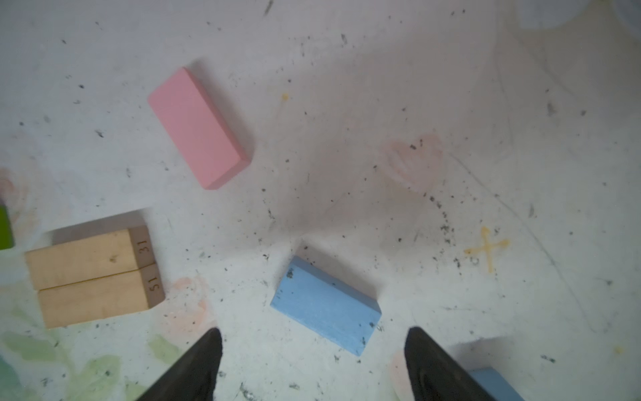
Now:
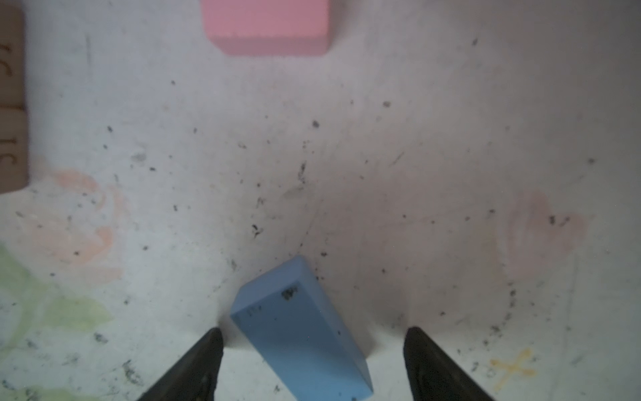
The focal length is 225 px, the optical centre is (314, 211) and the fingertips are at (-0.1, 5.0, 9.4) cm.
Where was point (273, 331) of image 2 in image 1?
[296, 302]
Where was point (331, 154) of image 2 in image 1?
[278, 197]
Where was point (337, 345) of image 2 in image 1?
[337, 292]
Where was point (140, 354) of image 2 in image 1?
[245, 374]
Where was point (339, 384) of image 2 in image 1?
[355, 317]
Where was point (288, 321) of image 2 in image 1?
[300, 290]
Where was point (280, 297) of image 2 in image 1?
[287, 278]
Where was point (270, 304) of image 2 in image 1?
[285, 285]
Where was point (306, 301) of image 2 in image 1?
[302, 273]
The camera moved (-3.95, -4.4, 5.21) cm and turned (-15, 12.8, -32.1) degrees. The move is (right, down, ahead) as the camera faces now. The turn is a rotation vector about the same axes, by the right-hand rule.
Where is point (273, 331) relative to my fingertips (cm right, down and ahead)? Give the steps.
In image 1: (296, 302)
Lens distortion: small
Corrected for the turn = (296, 302) rotated by (15, -12.8, 32.1) degrees = (218, 208)
Parallax in y = 208 - 331 = -123 px
Pixels from centre = 208 - 211 = -3 px
Depth = (focal length * move down - pixels from centre * move ahead) / parallax = (225 * (-4.4) - (-3) * 5.21) / (-123) = (-990 - (-15.63)) / (-123) = -974.37 / (-123) = 7.9 cm
Right of the camera: about -1.4 cm
Down from the camera: about 3.9 cm
From the fingertips = (right, down, depth) - fingertips = (-1.4, 3.9, 7.9) - (-0.1, 5.0, 9.4) = (-1.3, -1.1, -1.5) cm
Between the fingers? maybe
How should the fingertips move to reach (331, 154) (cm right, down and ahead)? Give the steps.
In image 1: (278, 197)
Lens distortion: small
Corrected for the turn = (278, 197) rotated by (15, -12.8, 32.1) degrees = (254, 101)
Parallax in x = 254 - 331 = -77 px
Pixels from centre = 254 - 314 = -60 px
Depth = (focal length * move right - pixels from centre * move ahead) / parallax = (225 * (-3.95) - (-60) * 5.21) / (-77) = (-888.75 - (-312.6)) / (-77) = -576.15 / (-77) = 7.5 cm
Right of the camera = (x - centre x) * depth / focal length = (331 - 314) * 7.5 / 225 = 0.6 cm
Down from the camera = (y - centre y) * depth / focal length = (154 - 211) * 7.5 / 225 = -1.9 cm
From the fingertips = (right, down, depth) - fingertips = (0.6, -1.9, 7.5) - (-0.1, 5.0, 9.4) = (0.7, -6.9, -1.9) cm
Between the fingers? no
